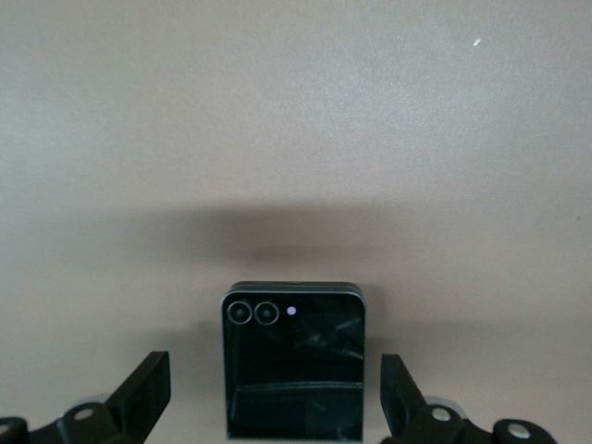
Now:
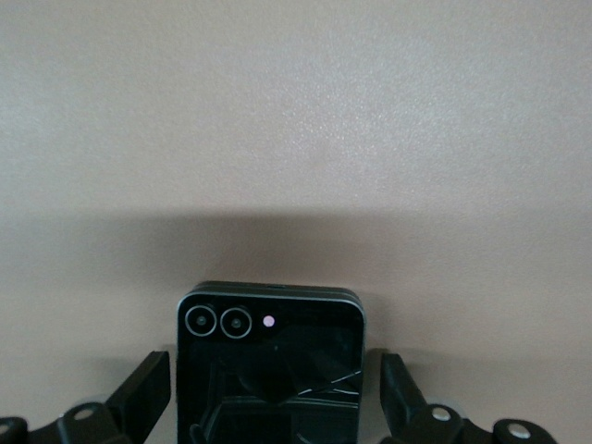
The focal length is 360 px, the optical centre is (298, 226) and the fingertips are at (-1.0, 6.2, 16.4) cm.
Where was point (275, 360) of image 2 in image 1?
[298, 342]
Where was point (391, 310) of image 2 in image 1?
[391, 291]
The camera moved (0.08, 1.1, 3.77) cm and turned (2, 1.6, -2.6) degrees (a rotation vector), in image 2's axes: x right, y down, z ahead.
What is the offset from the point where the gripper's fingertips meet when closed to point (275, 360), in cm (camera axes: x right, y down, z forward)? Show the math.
In image 1: (298, 342)
Lens distortion: small
With the camera's turn undone = (298, 342) rotated by (-2, -1.6, 2.6) degrees = (282, 356)
Shift in x = 282 - 275 = 7 px, too small to triangulate
Estimated depth ≈ 13.4 cm
Right of the camera = (x - centre x) × depth / focal length = (275 - 298) × 13.4 / 360 = -0.9 cm
Down from the camera = (y - centre y) × depth / focal length = (360 - 226) × 13.4 / 360 = 5.0 cm
Offset = (right, down, depth) - fingertips = (-0.9, 5.0, 13.4) - (-1.0, 6.2, 16.4) = (0.1, -1.2, -3.0) cm
Is that point where the fingertips would close? maybe
